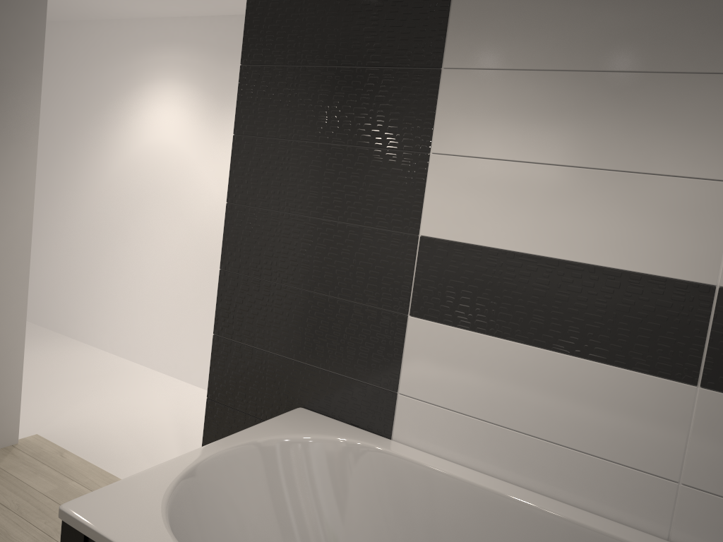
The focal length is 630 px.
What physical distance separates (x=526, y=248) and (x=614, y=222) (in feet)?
0.88

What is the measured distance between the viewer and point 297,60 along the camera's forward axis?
7.79ft

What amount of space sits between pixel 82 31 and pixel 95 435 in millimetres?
3182

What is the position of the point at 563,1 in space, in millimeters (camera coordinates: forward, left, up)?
(1862, -602, 740)

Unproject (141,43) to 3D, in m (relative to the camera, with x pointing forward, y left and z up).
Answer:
(4.57, 1.60, 1.51)

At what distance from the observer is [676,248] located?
5.67 ft

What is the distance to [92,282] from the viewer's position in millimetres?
4950

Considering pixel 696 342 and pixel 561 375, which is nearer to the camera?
pixel 696 342

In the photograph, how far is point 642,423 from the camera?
5.86 feet

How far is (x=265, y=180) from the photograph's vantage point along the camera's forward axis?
8.12ft

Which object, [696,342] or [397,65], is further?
[397,65]

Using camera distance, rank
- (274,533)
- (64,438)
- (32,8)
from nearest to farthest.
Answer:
(274,533) → (32,8) → (64,438)

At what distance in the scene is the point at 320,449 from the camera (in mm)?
2155

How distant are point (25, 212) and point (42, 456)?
1.22 meters

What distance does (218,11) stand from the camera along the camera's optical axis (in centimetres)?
406

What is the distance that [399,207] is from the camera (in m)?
2.17

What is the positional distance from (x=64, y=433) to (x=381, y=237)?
2.34 m

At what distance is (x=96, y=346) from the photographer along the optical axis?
495 cm

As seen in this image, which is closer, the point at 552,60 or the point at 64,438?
the point at 552,60

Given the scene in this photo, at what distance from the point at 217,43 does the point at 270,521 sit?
3194 mm

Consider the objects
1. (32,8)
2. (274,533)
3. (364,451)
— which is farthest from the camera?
(32,8)

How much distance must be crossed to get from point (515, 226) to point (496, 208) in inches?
3.2

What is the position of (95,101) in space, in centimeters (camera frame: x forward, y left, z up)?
(486, 206, 115)
